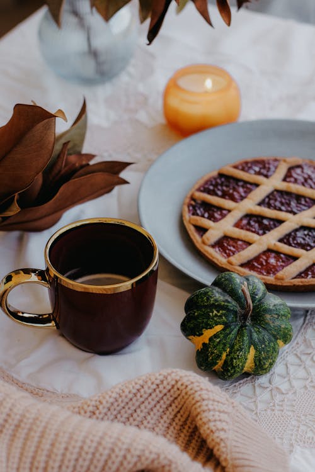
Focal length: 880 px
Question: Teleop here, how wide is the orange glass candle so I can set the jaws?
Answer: 0.089m

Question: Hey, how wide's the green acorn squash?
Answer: 0.088m

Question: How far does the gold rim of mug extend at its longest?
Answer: 0.088m

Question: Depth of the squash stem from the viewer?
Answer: 0.711m

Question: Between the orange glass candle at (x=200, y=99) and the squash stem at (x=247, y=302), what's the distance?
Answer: 0.352m

